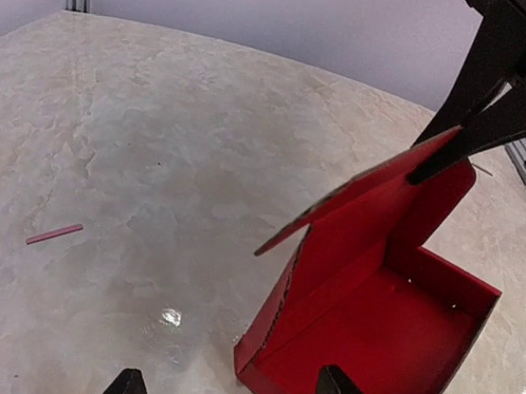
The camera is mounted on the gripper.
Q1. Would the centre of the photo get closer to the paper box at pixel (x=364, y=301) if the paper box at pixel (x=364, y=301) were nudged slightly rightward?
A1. no

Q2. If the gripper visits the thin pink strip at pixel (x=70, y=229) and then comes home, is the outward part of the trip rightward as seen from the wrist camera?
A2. no

